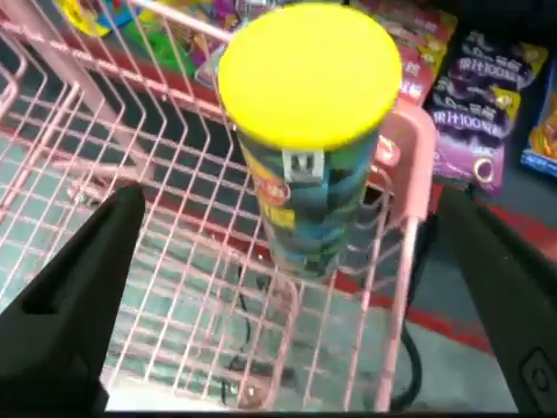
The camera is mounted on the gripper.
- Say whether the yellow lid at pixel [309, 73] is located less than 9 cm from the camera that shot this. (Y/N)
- N
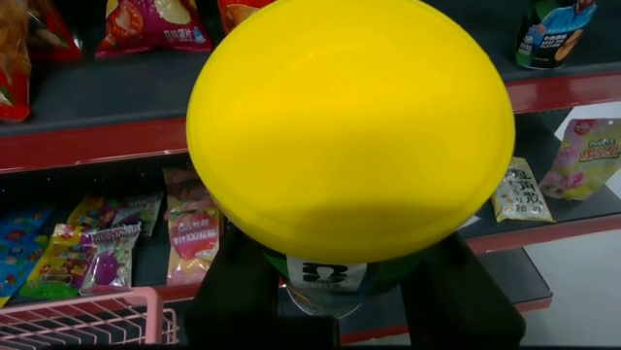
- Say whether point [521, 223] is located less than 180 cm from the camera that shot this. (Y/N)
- Y
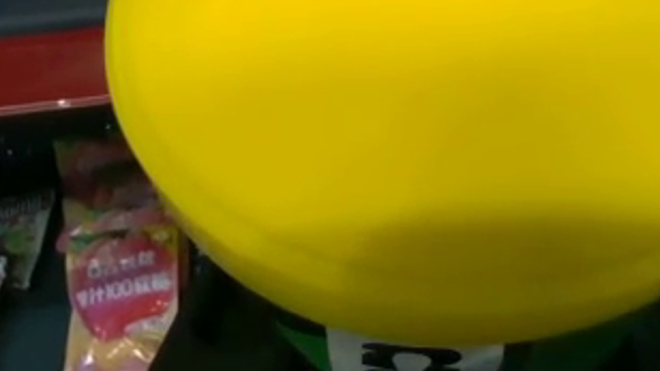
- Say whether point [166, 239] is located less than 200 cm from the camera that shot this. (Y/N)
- Y
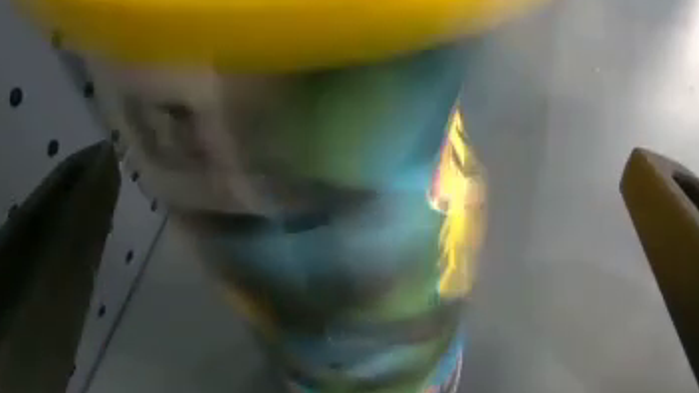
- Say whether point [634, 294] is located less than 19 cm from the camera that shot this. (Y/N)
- N
